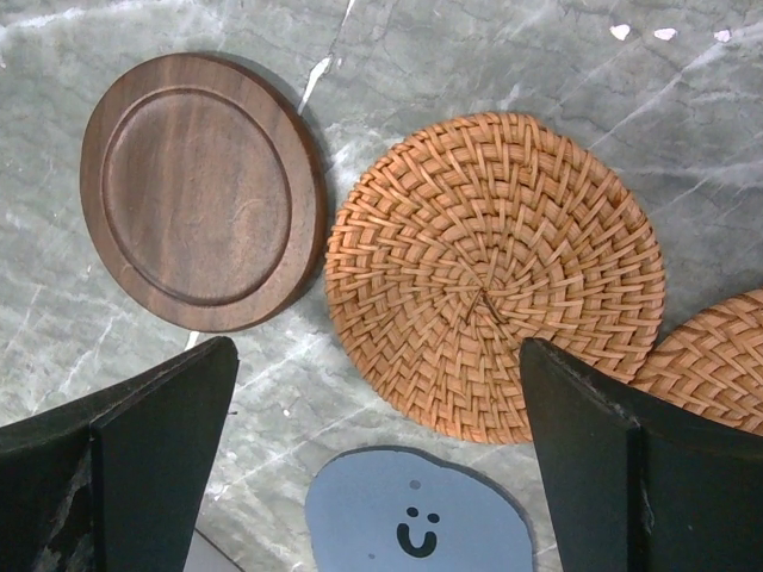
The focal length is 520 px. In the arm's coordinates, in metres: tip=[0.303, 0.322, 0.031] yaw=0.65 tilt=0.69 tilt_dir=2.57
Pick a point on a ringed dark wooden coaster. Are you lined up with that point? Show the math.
Ringed dark wooden coaster: at (203, 184)
Spot straight below the gripper: (391, 332)
Offset right in the picture ≈ -0.062 m
Offset up in the picture ≈ 0.046 m
Picture right, in the arm's axes = (cos(yaw), sin(yaw)) = (cos(0.65), sin(0.65)) = (0.796, 0.605)
Picture up, in the arm's axes = (-sin(yaw), cos(yaw)) = (-0.605, 0.796)
Move = offset right × picture right + offset up × picture up = -0.062 × (0.796, 0.605) + 0.046 × (-0.605, 0.796) = (-0.077, -0.001) m
New position = tip + move = (0.303, 0.322) + (-0.077, -0.001) = (0.226, 0.321) m
Distance to move = √((-0.077)² + (-0.001)²) = 0.077 m
Lined up (within 0.02 m)? 0.077 ≥ 0.02, so no
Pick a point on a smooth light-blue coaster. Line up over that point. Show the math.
Smooth light-blue coaster: at (407, 515)
Spot straight below the gripper: (391, 332)
Offset right in the picture ≈ 0.004 m
Offset up in the picture ≈ -0.069 m
Picture right, in the arm's axes = (cos(yaw), sin(yaw)) = (cos(0.65), sin(0.65)) = (0.796, 0.605)
Picture up, in the arm's axes = (-sin(yaw), cos(yaw)) = (-0.605, 0.796)
Move = offset right × picture right + offset up × picture up = 0.004 × (0.796, 0.605) + (-0.069) × (-0.605, 0.796) = (0.045, -0.053) m
New position = tip + move = (0.303, 0.322) + (0.045, -0.053) = (0.348, 0.269) m
Distance to move = √(0.045² + (-0.053)²) = 0.070 m
Lined up already (within 0.02 m)? 0.070 ≥ 0.02, so no
